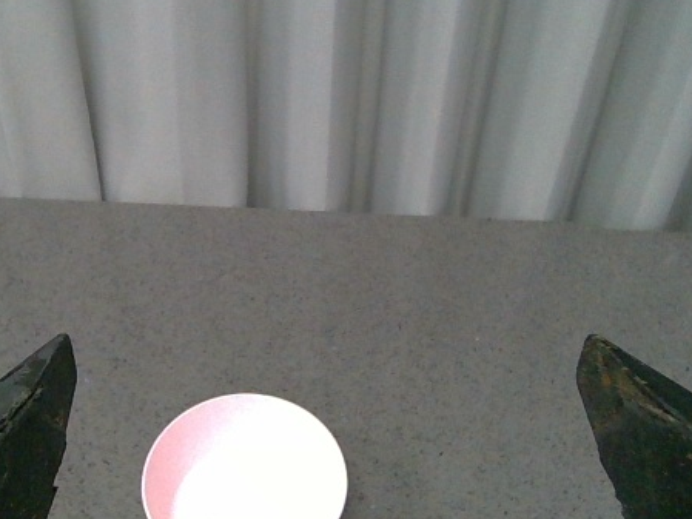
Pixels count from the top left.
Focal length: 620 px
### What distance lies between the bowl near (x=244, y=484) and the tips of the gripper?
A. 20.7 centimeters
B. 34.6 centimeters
B. 34.6 centimeters

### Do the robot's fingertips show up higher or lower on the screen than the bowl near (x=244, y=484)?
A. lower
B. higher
B. higher

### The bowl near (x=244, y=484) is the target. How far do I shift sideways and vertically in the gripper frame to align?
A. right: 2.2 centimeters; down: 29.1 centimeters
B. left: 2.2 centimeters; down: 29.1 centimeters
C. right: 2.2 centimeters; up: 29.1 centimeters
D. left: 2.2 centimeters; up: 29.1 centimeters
B. left: 2.2 centimeters; down: 29.1 centimeters

